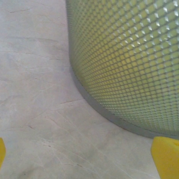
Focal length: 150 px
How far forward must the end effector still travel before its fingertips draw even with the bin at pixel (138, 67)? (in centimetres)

Estimated 1.5 centimetres.

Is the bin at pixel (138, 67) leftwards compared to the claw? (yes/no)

No.

